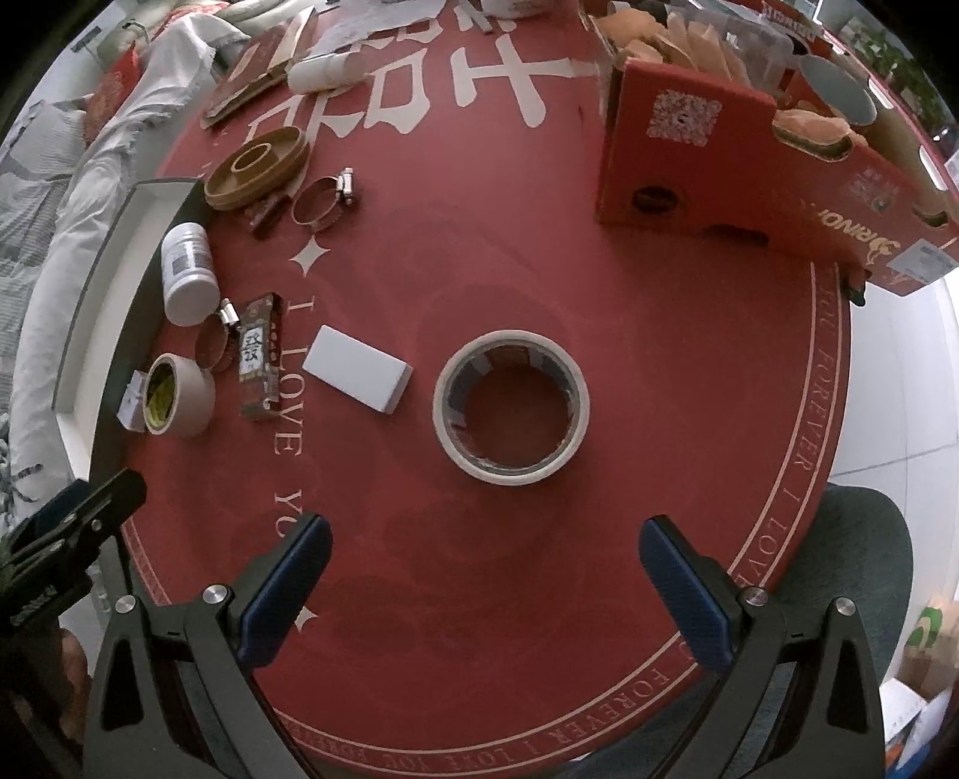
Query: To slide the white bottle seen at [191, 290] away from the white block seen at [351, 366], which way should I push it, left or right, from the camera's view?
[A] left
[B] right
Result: A
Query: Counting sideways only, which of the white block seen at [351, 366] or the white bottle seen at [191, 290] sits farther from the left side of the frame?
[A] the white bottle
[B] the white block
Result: B
